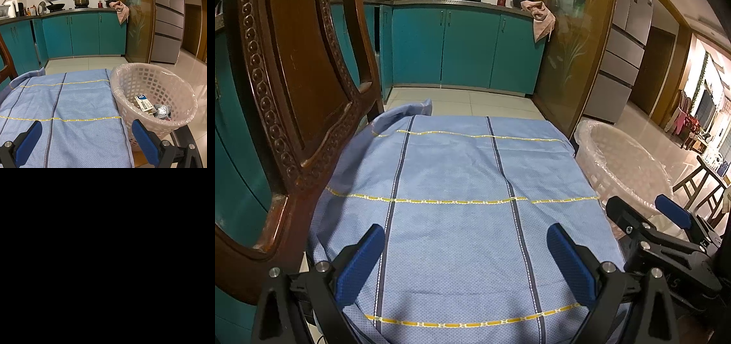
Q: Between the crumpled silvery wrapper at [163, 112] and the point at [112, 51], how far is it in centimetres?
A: 148.6 centimeters.
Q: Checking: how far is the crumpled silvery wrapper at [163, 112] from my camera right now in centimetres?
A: 32.1 centimeters.
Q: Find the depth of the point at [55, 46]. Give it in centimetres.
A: 149.3 centimeters.
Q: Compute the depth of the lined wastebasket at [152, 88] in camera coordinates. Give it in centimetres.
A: 41.1 centimeters.
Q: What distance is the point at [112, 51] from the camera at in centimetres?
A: 167.4 centimeters.
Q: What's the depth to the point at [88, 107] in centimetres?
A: 27.1 centimeters.
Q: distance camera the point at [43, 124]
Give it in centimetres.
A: 21.6 centimeters.
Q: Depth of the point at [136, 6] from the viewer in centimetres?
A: 104.4 centimeters.
